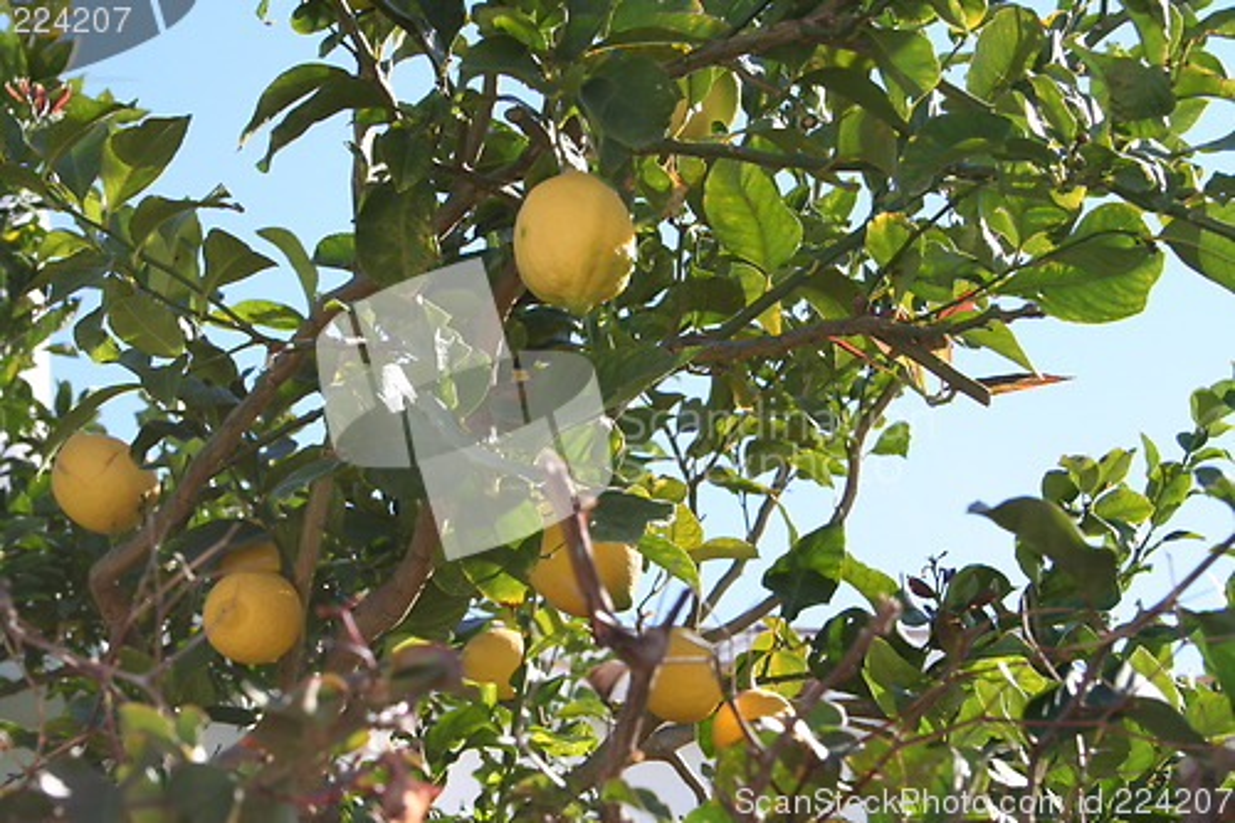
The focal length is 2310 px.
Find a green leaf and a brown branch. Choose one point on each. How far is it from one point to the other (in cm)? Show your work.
Green leaf: at (1095, 270), depth ≈ 135.0 cm
Brown branch: at (873, 329), depth ≈ 134.2 cm
Gap across the image ≈ 13.5 cm
Depth gap = 135.0 - 134.2 = 0.8 cm
Distance = sqrt(gap across the image^2 + depth gap^2) = sqrt(13.5^2 + 0.8^2) = 13.5 cm
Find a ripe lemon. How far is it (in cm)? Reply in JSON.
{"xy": [574, 240], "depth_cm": 125.6}
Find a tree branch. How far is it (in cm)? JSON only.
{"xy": [211, 458], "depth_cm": 142.8}
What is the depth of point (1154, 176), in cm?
125.5
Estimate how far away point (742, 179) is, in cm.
142.1
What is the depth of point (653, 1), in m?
1.330
